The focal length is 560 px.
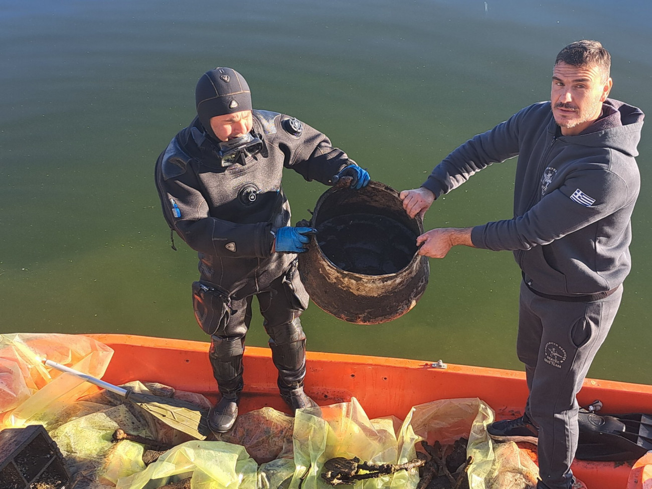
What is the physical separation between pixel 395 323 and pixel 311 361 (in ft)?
3.34

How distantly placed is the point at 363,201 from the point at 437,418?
113 cm

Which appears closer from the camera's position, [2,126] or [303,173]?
[303,173]

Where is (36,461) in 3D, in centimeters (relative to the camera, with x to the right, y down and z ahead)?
(-119, 89, 228)

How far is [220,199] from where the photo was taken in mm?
2164

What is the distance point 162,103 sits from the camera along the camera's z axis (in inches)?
214

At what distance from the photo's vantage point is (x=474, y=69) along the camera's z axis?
18.8 feet

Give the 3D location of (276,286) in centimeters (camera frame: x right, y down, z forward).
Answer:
(-22, 19, 246)

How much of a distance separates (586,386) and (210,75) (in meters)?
2.14

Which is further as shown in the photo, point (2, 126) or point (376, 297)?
point (2, 126)

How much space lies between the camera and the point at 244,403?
2846mm

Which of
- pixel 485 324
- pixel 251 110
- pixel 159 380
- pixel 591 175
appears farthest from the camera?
pixel 485 324

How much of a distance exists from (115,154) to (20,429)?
309 cm

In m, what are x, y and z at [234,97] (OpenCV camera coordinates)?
(-0.33, -0.54, 2.03)

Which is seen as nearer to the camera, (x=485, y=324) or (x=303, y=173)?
(x=303, y=173)

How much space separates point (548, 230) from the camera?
176 cm

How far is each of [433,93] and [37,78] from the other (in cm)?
407

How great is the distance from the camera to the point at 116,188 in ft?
14.9

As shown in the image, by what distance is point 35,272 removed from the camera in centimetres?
394

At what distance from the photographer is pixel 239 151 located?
2094mm

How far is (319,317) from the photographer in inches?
145

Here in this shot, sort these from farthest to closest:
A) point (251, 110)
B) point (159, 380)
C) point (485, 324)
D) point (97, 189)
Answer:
point (97, 189)
point (485, 324)
point (159, 380)
point (251, 110)

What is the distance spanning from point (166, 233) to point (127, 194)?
1.91ft
